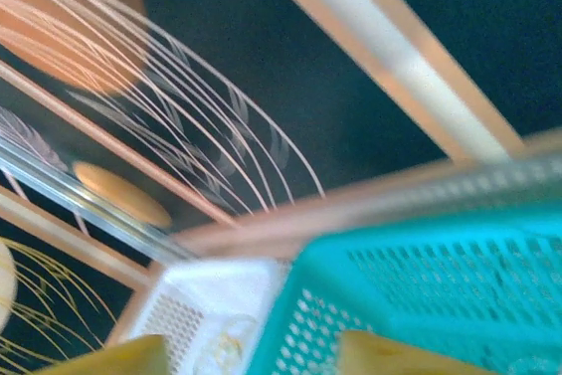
**Question:** Tool tip moves 10 centimeters along its heading. Still short of the teal basket seen at (464, 287) afterwards?
Options: Yes | No
**Answer:** Yes

**Question:** For the teal basket seen at (464, 287), what's the left/right correction for the gripper?
Options: left: 15.4 centimeters | right: 15.4 centimeters
**Answer:** right: 15.4 centimeters

